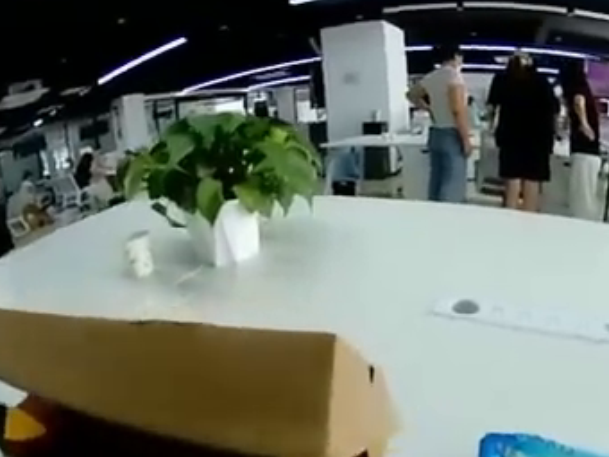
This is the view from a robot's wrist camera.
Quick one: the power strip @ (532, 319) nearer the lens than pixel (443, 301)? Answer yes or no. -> Yes.
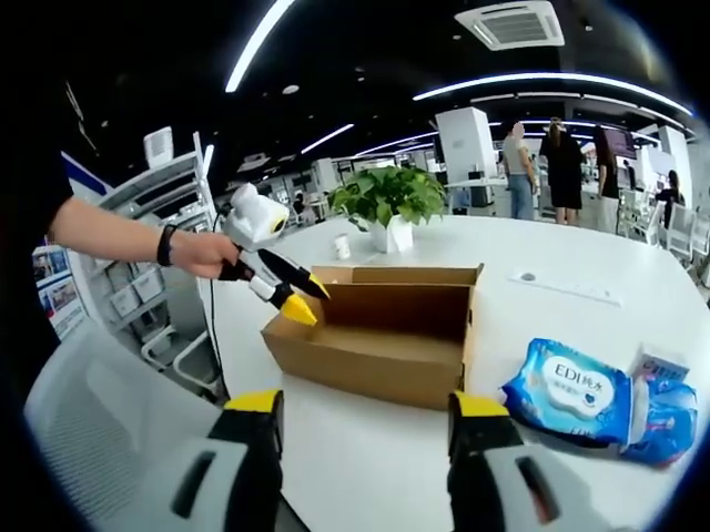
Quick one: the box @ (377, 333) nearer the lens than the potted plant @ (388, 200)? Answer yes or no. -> Yes.
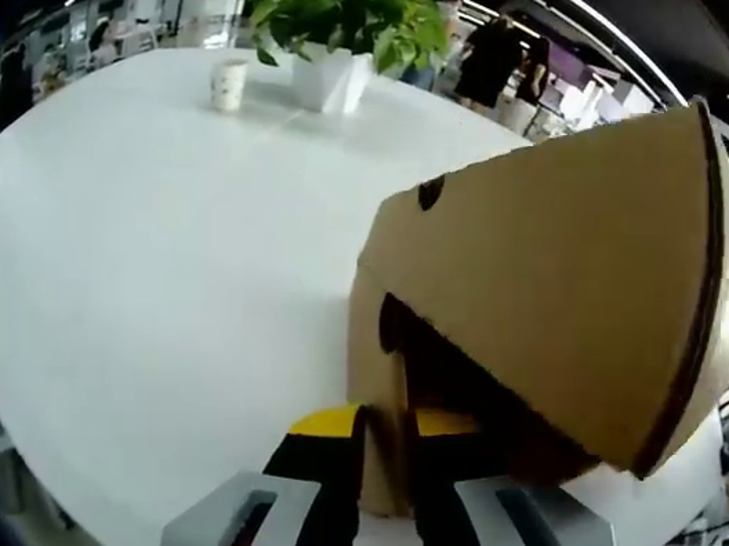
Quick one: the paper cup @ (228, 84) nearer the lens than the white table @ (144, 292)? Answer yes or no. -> No.
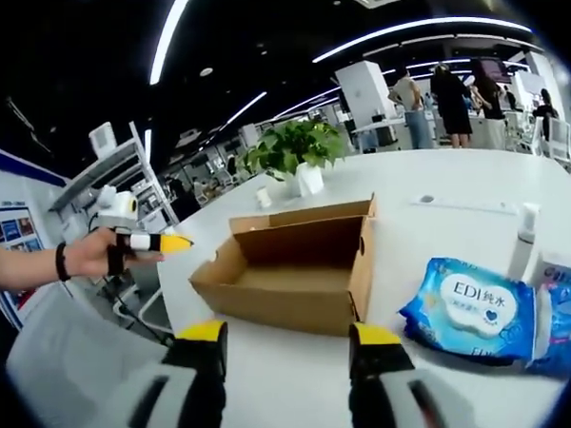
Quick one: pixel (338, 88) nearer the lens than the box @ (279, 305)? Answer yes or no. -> No.
